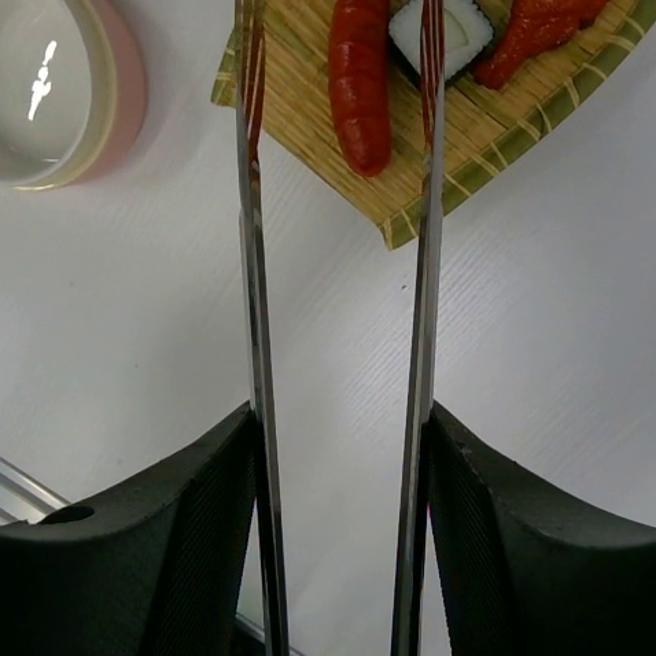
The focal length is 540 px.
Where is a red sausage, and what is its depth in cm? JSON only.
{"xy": [360, 24], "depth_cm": 24.7}
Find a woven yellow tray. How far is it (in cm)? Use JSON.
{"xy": [494, 126], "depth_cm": 27.3}
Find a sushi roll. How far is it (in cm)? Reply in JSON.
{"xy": [470, 34], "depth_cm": 25.3}
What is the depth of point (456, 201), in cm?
27.7
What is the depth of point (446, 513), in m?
0.107
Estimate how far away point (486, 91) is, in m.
0.276
